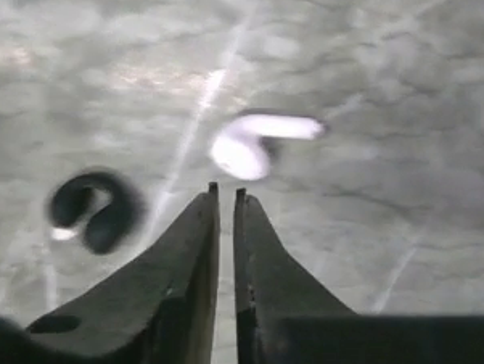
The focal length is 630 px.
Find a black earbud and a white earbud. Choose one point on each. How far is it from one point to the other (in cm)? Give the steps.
Black earbud: pixel (73, 198), depth ≈ 19.8 cm
White earbud: pixel (238, 148), depth ≈ 19.1 cm
Difference in the image plane ≈ 5.4 cm
Depth difference = 19.8 - 19.1 = 0.7 cm
Distance = sqrt(difference in the image plane^2 + depth difference^2) = sqrt(5.4^2 + 0.7^2) = 5.4 cm
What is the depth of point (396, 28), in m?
0.171
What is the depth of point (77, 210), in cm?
20.0
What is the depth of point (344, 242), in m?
0.194
